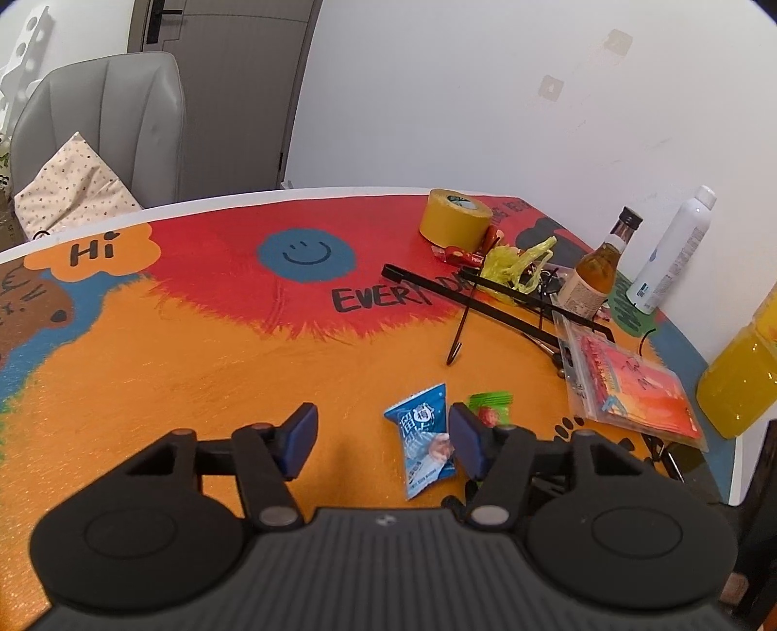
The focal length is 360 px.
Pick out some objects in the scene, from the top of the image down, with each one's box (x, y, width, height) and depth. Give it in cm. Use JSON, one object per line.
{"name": "white spray bottle", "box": [626, 186, 90, 128], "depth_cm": 41.6}
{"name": "yellow tape roll", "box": [419, 189, 73, 63], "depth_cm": 39.4}
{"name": "brown glass bottle", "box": [558, 207, 84, 111], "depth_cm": 34.9}
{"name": "red candy wrapper", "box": [431, 245, 52, 22], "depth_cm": 38.8}
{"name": "clear plastic pouch", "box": [554, 312, 154, 139], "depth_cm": 28.1}
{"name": "blue candy wrapper", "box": [385, 383, 70, 116], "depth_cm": 20.0}

